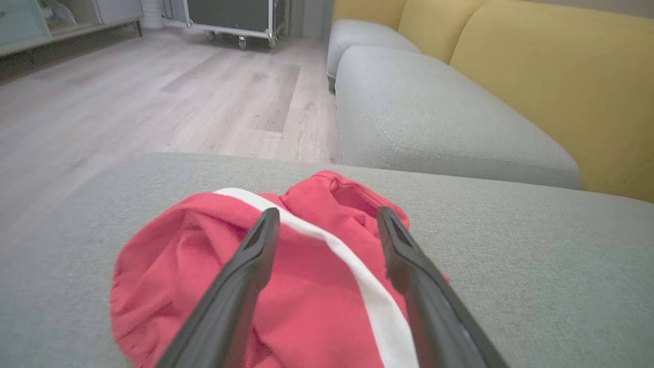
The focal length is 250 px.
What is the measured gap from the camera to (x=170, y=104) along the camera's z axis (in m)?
1.231

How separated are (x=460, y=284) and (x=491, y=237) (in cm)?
9.4

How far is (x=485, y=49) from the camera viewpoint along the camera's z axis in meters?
1.103

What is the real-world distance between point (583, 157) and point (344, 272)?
2.820 ft

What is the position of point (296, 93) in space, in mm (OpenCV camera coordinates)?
(-196, -642, 1571)

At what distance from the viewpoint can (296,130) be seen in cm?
121.0

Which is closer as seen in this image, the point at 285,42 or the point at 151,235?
the point at 151,235

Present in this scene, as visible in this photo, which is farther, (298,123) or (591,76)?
(298,123)

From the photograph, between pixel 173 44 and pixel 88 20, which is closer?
pixel 88 20

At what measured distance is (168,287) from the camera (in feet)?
0.447

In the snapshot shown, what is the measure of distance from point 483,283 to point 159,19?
128.83 inches

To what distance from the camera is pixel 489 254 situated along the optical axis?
0.267m

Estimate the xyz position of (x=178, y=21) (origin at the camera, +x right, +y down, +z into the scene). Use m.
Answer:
(-1.685, -1.974, 2.740)

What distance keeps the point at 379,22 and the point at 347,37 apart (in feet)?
3.300

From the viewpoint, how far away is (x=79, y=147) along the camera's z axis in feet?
2.912

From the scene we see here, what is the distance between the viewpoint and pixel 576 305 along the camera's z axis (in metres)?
0.231

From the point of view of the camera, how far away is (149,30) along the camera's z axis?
2.285m

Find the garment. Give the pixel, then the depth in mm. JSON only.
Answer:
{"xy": [317, 301], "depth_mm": 141}
